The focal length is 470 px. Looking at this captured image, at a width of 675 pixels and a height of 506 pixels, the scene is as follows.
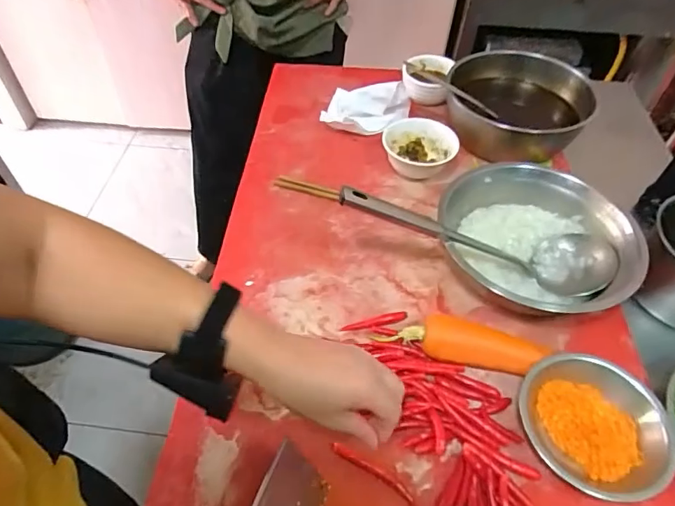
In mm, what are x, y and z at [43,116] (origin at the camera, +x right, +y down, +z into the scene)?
(-1240, -576, 1914)

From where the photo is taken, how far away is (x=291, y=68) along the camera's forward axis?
90.3 cm

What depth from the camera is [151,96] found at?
1.800m

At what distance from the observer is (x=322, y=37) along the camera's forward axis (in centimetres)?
98.0

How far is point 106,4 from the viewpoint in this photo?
59.82 inches

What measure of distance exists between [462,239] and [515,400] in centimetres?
18.6

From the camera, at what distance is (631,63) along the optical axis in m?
1.708

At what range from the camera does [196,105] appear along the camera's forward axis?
108.9 cm

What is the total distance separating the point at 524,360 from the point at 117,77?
1825 mm

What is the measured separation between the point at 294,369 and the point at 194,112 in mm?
912

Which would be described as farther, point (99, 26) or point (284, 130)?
point (99, 26)

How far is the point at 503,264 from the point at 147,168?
5.623 ft

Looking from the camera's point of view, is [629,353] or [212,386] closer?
[212,386]

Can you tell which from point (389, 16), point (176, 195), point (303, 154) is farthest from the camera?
point (176, 195)

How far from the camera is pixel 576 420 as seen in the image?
485 mm

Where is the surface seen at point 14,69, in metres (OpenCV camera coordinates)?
(-1.260, -0.715, 1.762)

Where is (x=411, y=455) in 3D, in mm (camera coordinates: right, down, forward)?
(73, 200, 469)

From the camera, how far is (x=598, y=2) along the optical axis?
1.460m

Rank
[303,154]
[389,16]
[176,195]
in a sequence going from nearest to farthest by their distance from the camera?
[303,154] → [389,16] → [176,195]

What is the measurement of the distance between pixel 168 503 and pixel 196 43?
88.4 cm

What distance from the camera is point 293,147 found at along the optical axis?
0.753 m

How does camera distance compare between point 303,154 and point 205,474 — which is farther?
point 303,154

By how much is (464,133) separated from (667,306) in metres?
0.359
